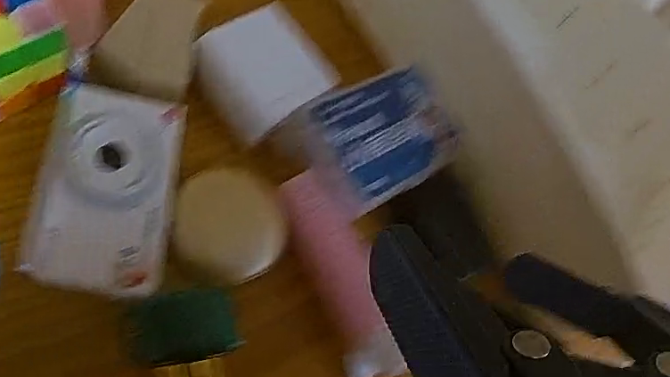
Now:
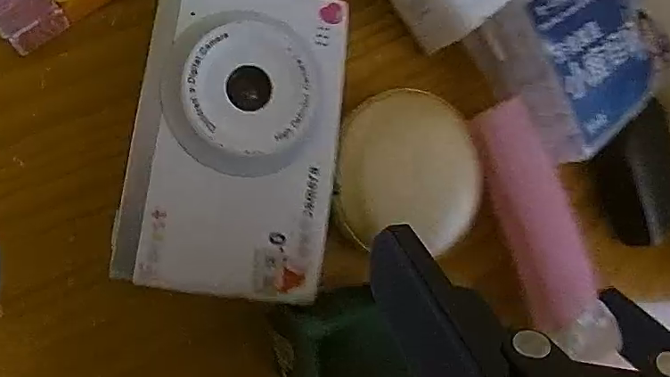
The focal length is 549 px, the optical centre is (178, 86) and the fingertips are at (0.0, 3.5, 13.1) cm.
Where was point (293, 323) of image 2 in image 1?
[137, 308]
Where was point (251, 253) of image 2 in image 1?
[108, 261]
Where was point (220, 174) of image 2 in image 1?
[91, 208]
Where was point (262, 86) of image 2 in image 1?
[121, 156]
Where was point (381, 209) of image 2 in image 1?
[206, 245]
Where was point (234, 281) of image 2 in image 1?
[97, 278]
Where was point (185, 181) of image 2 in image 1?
[69, 211]
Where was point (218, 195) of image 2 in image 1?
[89, 222]
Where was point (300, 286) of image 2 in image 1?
[140, 284]
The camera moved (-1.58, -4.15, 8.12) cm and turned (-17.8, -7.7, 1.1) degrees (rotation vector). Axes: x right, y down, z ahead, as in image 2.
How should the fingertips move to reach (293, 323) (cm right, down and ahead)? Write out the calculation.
Same point in image 1: (137, 308)
Lens distortion: large, but it mostly cancels out here
Corrected for the turn = (137, 308) rotated by (17.8, 7.7, -1.1) degrees = (214, 126)
Shift in y = 126 − 323 = -197 px
Pixels from centre = 126 − 86 = 40 px
Depth = (focal length × move down − pixels from centre × move ahead) / shift = (549 × (-4.15) − 40 × 8.12) / (-197) = (-2278.35 − 324.8) / (-197) = -2603.15 / (-197) = 13.2 cm
Right of the camera ≈ 3.0 cm
Down from the camera ≈ 6.2 cm
From the fingertips = (right, down, depth) − fingertips = (3.0, 6.2, 13.2) − (0.0, 3.5, 13.1) = (3.0, 2.7, 0.1) cm
Between the fingers? no
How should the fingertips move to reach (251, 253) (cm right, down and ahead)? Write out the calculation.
Same point in image 1: (108, 261)
Lens distortion: small
Corrected for the turn = (108, 261) rotated by (17.8, 7.7, -1.1) degrees = (186, 85)
Shift in y = 85 − 253 = -168 px
Pixels from centre = 85 − 86 = -1 px
Depth = (focal length × move down − pixels from centre × move ahead) / shift = (549 × (-4.15) − (-1) × 8.12) / (-168) = (-2278.35 − (-8.12)) / (-168) = -2270.23 / (-168) = 13.5 cm
Right of the camera ≈ 1.9 cm
Down from the camera ≈ 4.3 cm
From the fingertips = (right, down, depth) − fingertips = (1.9, 4.3, 13.5) − (0.0, 3.5, 13.1) = (1.9, 0.8, 0.4) cm
Between the fingers? yes
